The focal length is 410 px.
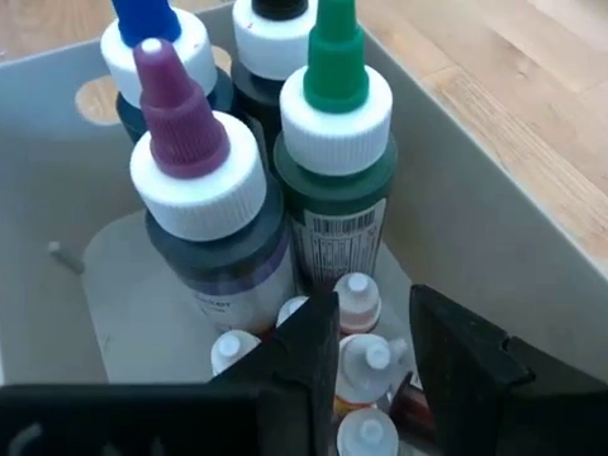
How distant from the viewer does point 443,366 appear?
0.080m

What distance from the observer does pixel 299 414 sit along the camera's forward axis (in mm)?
53

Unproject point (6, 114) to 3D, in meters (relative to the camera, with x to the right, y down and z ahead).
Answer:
(-0.103, -0.039, 0.150)

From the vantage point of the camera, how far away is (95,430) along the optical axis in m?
0.038

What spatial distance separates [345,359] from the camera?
0.118m

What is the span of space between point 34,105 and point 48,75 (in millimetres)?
13

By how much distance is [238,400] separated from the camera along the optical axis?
0.036 m

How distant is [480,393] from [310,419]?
2.8 cm

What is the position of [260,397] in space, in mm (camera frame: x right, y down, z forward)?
(-4, 15, 36)

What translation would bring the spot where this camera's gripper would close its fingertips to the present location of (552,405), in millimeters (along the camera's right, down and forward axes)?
(10, 2, -62)

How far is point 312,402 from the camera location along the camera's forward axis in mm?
62

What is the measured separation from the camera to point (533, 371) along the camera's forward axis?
2.34 inches

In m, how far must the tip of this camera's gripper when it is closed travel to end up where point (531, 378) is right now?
0.053

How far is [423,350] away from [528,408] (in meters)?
0.041

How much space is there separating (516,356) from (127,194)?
0.159 metres

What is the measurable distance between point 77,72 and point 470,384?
158 millimetres

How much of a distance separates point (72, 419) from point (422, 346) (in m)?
0.074

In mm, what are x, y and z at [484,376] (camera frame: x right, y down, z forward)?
(28, 24, 62)

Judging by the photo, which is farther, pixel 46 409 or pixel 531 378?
pixel 531 378

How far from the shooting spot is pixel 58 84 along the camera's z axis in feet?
0.495

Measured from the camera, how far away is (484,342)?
0.070m
